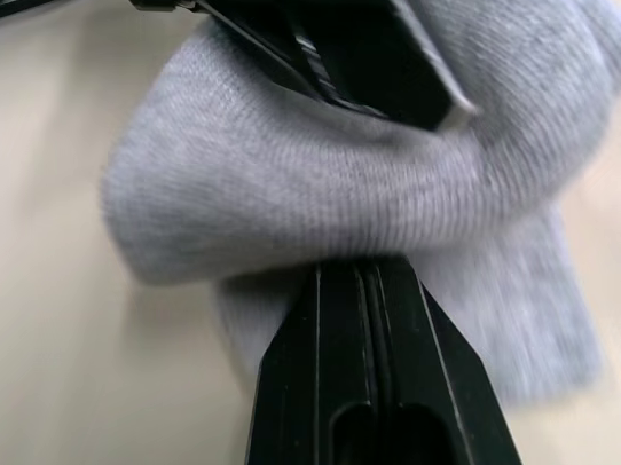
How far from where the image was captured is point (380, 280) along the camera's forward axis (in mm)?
70

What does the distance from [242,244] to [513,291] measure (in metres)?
0.06

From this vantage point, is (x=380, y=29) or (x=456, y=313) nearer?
(x=380, y=29)

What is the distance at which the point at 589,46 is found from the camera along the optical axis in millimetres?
64

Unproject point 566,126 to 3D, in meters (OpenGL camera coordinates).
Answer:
(0.038, 0.016, -0.063)

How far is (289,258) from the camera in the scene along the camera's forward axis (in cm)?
7.6

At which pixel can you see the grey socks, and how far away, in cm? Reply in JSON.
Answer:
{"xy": [338, 196], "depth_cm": 7.3}

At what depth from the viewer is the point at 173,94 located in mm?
80

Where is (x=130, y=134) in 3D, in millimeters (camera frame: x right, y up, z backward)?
(-32, 17, -79)

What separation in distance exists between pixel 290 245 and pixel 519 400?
2.13 inches

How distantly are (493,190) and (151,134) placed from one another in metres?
0.06

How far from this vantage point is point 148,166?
73 mm

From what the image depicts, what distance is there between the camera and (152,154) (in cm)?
7.4

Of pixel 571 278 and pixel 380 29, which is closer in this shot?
pixel 380 29

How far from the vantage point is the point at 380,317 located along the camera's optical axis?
6.5 centimetres

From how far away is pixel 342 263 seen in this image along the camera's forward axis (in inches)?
2.91

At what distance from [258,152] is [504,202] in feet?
0.13
